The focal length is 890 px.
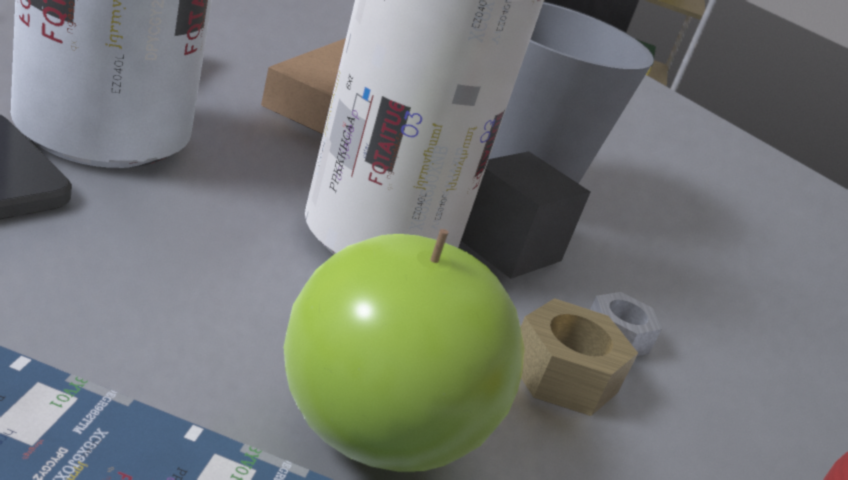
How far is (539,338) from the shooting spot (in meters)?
0.322

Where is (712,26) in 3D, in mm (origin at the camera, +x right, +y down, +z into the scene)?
(1270, -940, 3911)

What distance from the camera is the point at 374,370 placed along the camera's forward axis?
0.236 meters

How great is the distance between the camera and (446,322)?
0.241 meters

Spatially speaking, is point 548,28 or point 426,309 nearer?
point 426,309

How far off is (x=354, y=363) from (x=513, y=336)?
0.048 meters

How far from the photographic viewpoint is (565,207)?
15.37 inches

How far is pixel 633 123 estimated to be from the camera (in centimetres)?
61.3

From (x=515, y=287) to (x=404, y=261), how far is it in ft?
0.468

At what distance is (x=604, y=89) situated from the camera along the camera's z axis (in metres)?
0.409

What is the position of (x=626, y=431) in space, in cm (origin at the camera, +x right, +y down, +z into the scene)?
(7.4, 7.0, 32.3)

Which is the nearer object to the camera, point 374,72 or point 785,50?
point 374,72

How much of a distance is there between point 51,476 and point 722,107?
9.592 feet

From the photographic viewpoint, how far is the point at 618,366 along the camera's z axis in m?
0.320

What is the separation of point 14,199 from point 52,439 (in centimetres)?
12.7

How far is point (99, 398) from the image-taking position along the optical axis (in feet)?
0.820

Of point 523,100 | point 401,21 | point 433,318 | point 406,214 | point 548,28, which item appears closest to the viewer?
point 433,318
